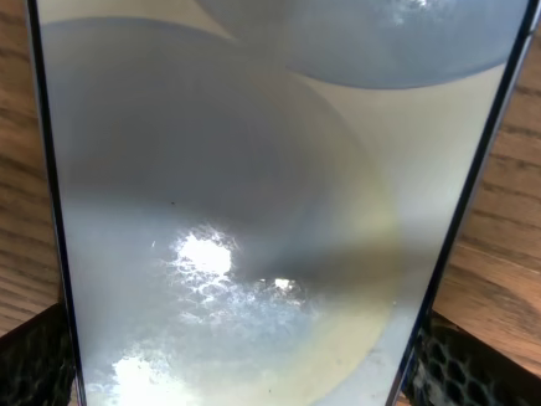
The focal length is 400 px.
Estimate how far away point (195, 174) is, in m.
0.075
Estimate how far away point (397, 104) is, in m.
0.068
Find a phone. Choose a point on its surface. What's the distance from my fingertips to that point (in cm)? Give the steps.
Where the fingertips would meet: at (242, 326), depth ≈ 9.5 cm
Phone: at (274, 91), depth ≈ 6.8 cm
Ahead = object depth − fingertip depth = 6.8 − 9.5 = -2.7 cm
Right of the fingertips ≈ 0.6 cm
Down from the fingertips ≈ -4.9 cm
Distance = √(ahead² + right² + down²) = √((-2.7)² + 0.6² + (-4.9)²) = 5.6 cm
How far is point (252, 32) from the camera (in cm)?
6.3
